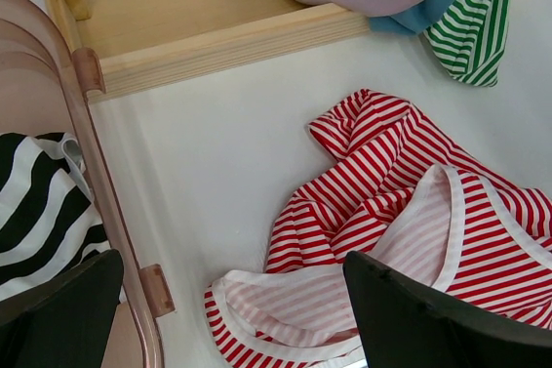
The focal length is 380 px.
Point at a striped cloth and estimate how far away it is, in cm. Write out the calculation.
Location: (468, 37)
Opposite edges: (435, 23), (507, 31)
Span in the image = √((507 - 435)² + (31 - 23)²) = 72 px
Physical span ≈ 7.5 cm
Distance = focal length × physical span / span in the image = 380 × 7.5 / 72 = 39.6 cm
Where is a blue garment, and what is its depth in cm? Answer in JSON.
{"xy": [410, 22], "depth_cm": 39.2}
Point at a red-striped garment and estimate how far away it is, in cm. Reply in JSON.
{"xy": [468, 233], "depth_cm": 34.4}
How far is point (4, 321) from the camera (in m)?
0.079
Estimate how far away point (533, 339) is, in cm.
6.6
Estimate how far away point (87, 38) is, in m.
0.415
